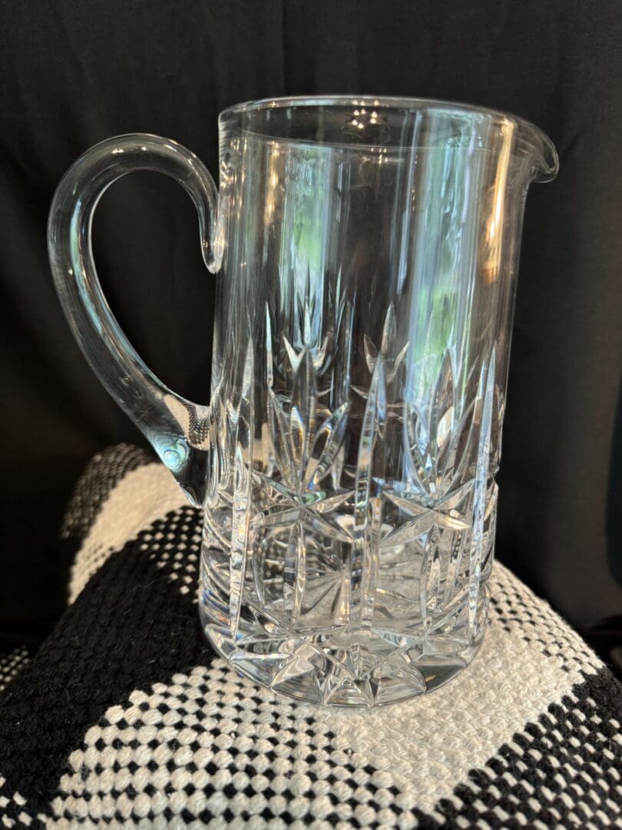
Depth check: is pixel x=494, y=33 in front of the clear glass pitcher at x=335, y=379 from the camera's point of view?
no
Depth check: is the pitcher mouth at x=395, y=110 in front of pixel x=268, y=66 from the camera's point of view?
yes
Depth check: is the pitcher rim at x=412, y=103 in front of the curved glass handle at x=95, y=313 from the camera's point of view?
yes
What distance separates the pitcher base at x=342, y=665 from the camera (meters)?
0.415 m
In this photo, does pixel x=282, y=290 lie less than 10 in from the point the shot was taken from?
no
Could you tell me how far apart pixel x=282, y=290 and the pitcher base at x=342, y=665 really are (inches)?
5.7 in
